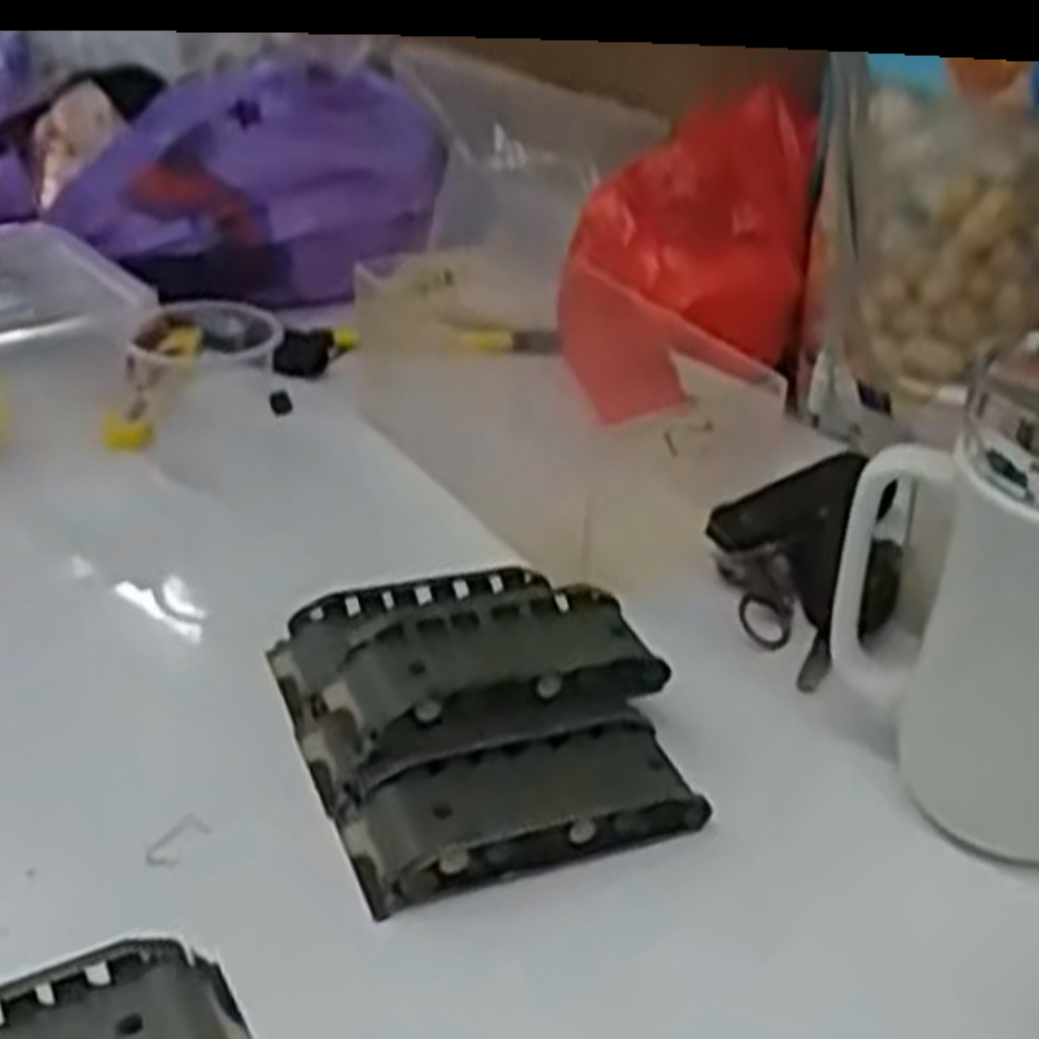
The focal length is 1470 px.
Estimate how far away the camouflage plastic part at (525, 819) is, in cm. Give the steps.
Endpoints: (348, 858), (674, 766)
Real size ≈ 9.7 cm
Size in the image = √((674 − 348)² + (858 − 766)²) = 339 px
Depth = focal length × real size / size in the image = 1470 × 9.7 / 339 = 42.1 cm
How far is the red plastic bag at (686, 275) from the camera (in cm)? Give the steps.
Endpoints: (780, 88), (602, 422)
Real size ≈ 16.5 cm
Size in the image = √((780 − 602)² + (422 − 88)²) = 378 px
Depth = focal length × real size / size in the image = 1470 × 16.5 / 378 = 64.2 cm
